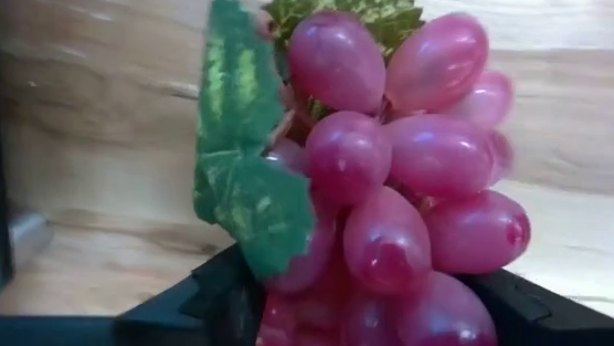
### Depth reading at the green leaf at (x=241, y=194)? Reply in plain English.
Depth: 2.8 inches.

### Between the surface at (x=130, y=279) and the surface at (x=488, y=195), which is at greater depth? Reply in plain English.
That would be the surface at (x=130, y=279).

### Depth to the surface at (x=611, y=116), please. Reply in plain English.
About 4.2 inches.

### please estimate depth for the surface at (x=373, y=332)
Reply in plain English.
About 2.8 inches from the camera.

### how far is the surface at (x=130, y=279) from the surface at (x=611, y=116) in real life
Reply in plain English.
6.4 inches

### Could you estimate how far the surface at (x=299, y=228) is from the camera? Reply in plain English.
Depth: 2.6 inches.

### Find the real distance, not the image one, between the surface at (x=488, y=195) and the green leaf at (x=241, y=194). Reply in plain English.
My estimate is 2.0 inches.

